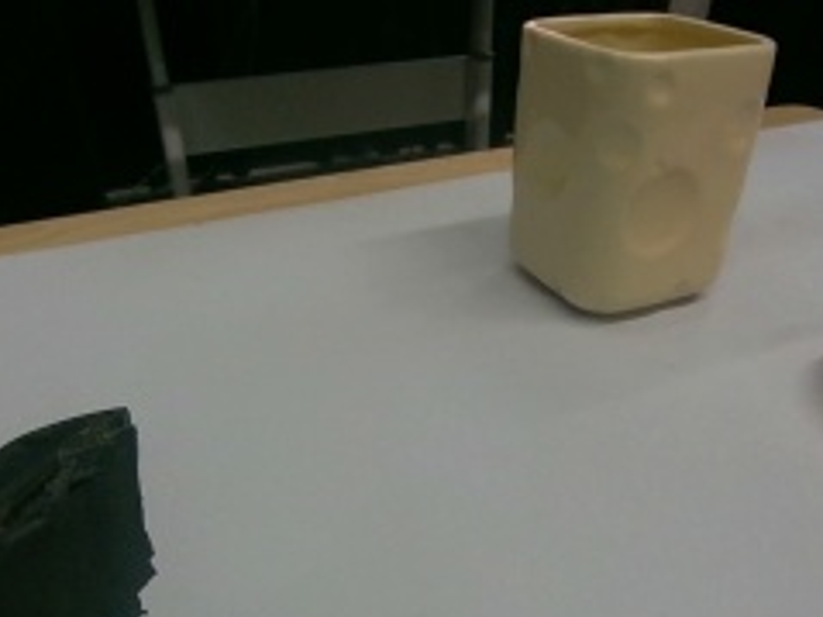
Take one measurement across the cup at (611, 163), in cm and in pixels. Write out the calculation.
True size ≈ 9.7 cm
Opposite edges: (513, 160), (743, 169)
Size in pixels = √((743 - 513)² + (169 - 160)²) = 230 px
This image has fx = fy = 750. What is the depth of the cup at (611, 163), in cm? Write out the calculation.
Distance = focal length · true size / size in pixels = 750 · 9.7 / 230 = 31.6 cm
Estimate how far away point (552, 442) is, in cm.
26.8
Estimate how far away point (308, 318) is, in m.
0.335
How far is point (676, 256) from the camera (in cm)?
32.5
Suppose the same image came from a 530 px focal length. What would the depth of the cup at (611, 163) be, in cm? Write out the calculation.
Distance = focal length · true size / size in pixels = 530 · 9.7 / 230 = 22.4 cm
